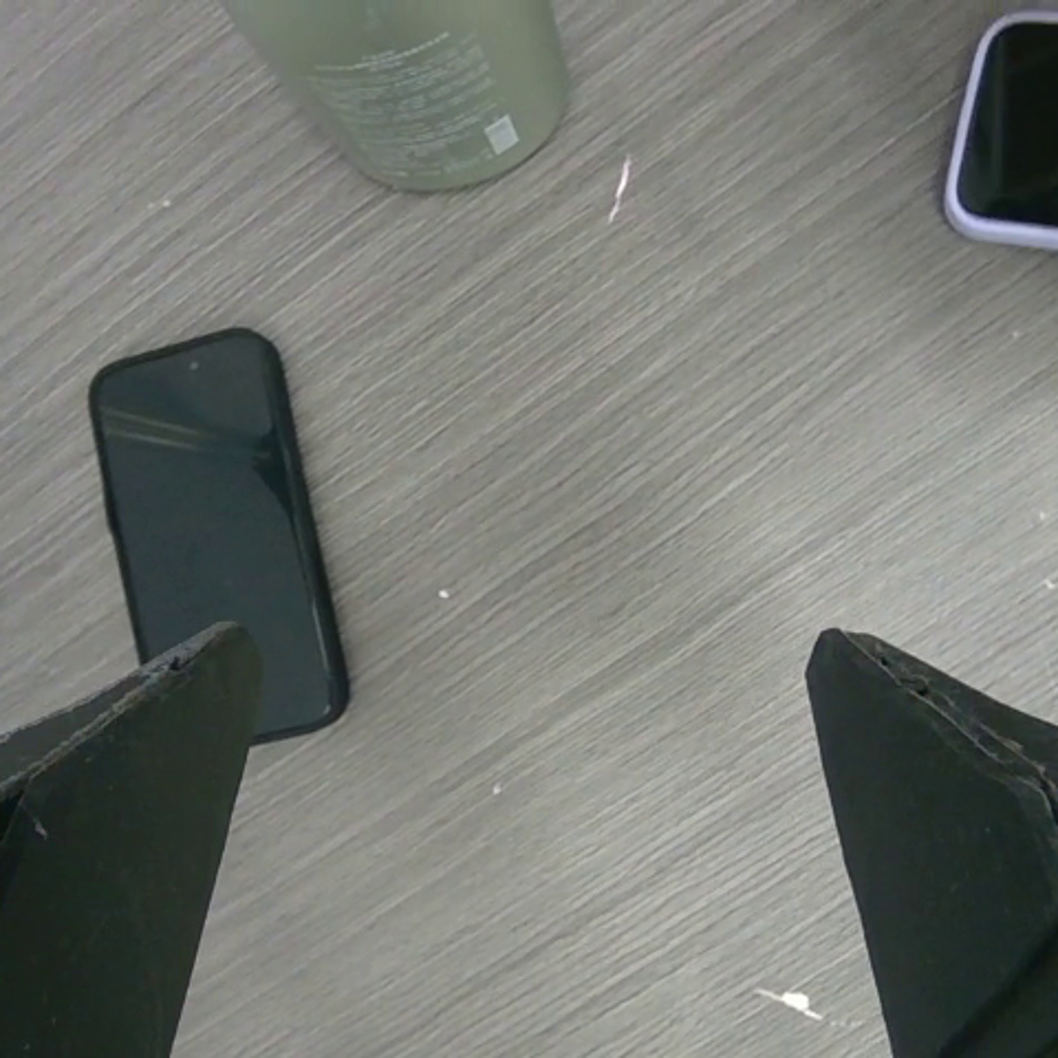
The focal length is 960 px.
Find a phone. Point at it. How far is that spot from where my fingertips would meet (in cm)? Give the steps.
Where the fingertips would meet: at (545, 649), depth ≈ 14.9 cm
Phone: at (192, 419), depth ≈ 35.1 cm
Ahead = object depth − fingertip depth = 35.1 − 14.9 = 20.2 cm
Right of the fingertips ≈ -13.5 cm
Down from the fingertips ≈ -6.0 cm
Distance = √(ahead² + right² + down²) = √(20.2² + (-13.5)² + (-6.0)²) = 25.0 cm
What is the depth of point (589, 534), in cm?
34.2
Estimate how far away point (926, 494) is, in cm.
32.7
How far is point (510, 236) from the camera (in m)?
0.35
